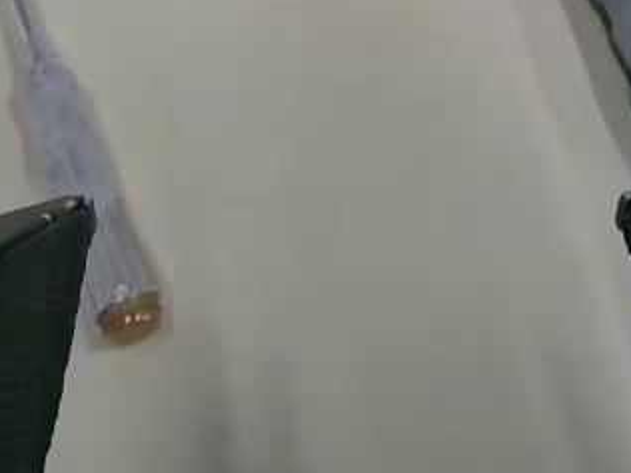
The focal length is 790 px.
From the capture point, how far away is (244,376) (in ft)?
0.55

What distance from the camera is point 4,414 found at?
0.08 meters

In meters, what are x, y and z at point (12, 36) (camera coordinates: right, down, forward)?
(-0.077, -0.051, 0.193)

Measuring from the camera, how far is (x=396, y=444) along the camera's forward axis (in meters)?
0.17

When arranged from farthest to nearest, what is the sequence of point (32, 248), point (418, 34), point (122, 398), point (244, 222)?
point (418, 34), point (244, 222), point (122, 398), point (32, 248)

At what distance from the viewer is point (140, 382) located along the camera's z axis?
16.3 cm

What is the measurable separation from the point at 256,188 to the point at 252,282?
0.02m

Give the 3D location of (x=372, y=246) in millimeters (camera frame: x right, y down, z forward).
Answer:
(13, 2, 189)

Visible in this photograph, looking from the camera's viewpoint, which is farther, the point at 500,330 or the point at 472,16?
the point at 472,16

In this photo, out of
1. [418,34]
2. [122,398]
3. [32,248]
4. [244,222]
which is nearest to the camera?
[32,248]

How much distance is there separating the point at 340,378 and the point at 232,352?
0.02 meters

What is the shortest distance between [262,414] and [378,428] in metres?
0.03

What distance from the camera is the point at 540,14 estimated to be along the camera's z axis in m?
0.24

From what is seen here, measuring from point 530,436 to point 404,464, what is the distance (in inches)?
1.17

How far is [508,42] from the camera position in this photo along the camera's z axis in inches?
8.97

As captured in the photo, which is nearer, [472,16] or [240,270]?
[240,270]

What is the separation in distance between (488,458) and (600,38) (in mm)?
135

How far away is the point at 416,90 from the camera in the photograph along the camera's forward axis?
21.3 cm

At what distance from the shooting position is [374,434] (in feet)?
0.55

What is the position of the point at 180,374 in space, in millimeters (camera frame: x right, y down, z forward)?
(-28, 28, 165)

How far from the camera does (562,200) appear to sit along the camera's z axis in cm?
20.4
